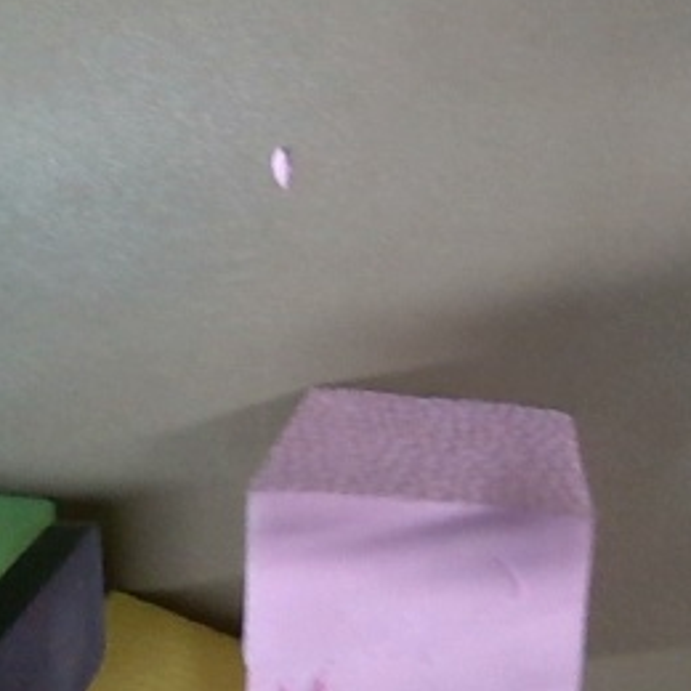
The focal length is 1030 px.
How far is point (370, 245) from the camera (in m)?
0.23
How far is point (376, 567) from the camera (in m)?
0.18
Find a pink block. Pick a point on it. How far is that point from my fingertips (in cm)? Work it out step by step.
Where the fingertips would meet: pixel (406, 586), depth ≈ 16.4 cm
Pink block: pixel (418, 524), depth ≈ 17.9 cm
Ahead = object depth - fingertip depth = 17.9 - 16.4 = 1.5 cm
Right of the fingertips ≈ 0.1 cm
Down from the fingertips ≈ -0.5 cm
Straight-line distance = sqrt(ahead^2 + right^2 + down^2) = sqrt(1.5^2 + 0.1^2 + (-0.5)^2) = 1.6 cm
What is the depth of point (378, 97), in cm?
22.8
